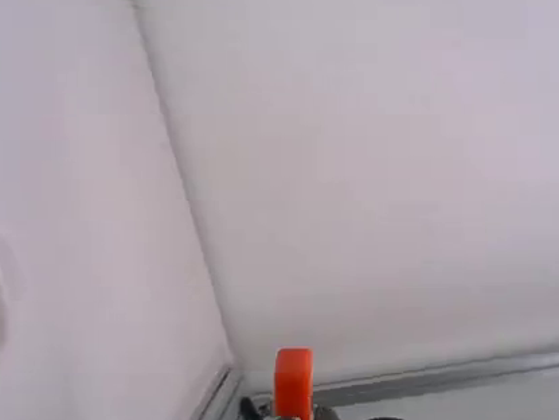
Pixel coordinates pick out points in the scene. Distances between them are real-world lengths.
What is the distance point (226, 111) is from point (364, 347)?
1.674 ft

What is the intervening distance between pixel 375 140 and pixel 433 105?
0.371ft

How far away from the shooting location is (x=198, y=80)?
96.6 cm

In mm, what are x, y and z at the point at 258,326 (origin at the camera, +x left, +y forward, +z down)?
(40, 1012, 227)

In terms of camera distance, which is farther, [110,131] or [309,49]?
[309,49]

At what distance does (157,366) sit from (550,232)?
689 mm

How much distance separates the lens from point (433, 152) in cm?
90.9

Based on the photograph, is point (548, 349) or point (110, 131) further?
point (548, 349)

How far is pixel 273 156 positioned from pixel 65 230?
17.15 inches

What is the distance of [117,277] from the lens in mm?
702

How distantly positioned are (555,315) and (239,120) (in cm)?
67.0

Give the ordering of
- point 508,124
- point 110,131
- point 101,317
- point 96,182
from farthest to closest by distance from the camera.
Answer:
point 508,124 → point 110,131 → point 96,182 → point 101,317

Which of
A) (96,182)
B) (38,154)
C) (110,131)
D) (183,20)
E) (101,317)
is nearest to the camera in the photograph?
(38,154)

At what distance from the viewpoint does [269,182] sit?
3.184 feet

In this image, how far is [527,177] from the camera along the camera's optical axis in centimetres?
88.5

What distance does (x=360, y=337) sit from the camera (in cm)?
98.1

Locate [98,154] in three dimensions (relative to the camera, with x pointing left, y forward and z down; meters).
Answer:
(0.245, 0.731, -0.075)

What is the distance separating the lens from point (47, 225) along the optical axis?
0.59 metres

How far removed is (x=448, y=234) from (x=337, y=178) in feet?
0.73

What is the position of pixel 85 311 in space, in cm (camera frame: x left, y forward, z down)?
(22.7, 61.6, 11.9)

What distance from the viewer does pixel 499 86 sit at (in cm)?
87.4

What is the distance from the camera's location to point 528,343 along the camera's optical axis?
0.93 metres

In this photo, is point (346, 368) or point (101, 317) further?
point (346, 368)
